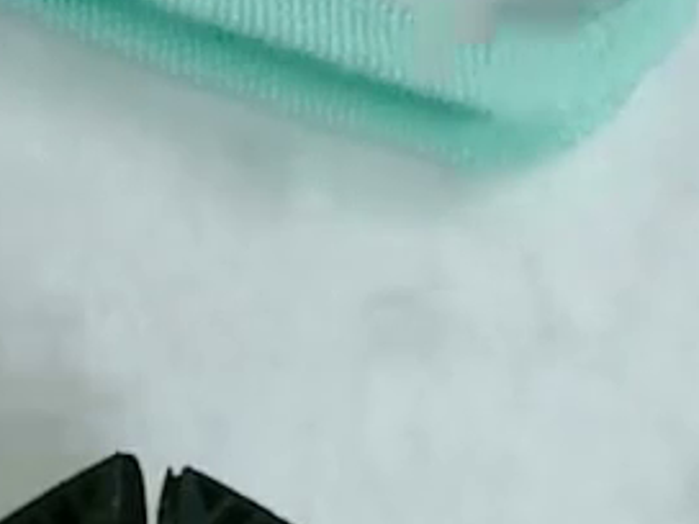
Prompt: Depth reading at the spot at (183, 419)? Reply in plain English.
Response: 156 millimetres, roughly.

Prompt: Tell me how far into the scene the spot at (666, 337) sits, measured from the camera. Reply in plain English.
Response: Approximately 171 millimetres.

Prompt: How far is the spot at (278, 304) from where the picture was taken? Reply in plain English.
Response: 159 millimetres from the camera.

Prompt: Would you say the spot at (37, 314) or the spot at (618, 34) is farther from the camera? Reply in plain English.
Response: That would be the spot at (618, 34).

